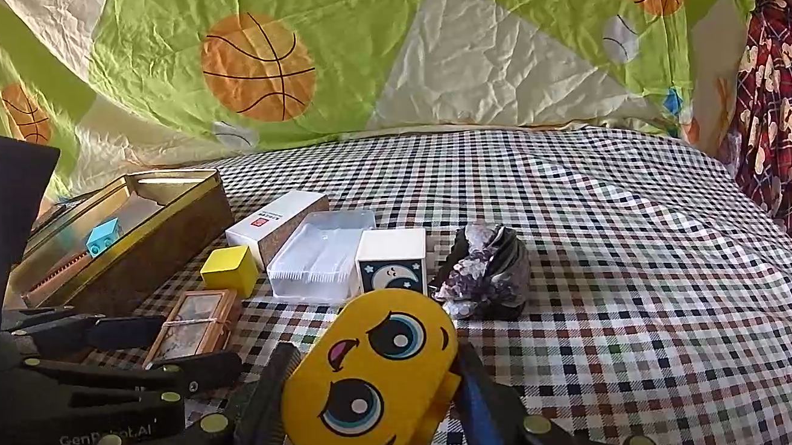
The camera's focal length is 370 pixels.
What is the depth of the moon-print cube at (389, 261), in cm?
19.8
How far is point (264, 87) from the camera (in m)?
0.43
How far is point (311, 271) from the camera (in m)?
0.21
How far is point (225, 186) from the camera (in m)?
0.43
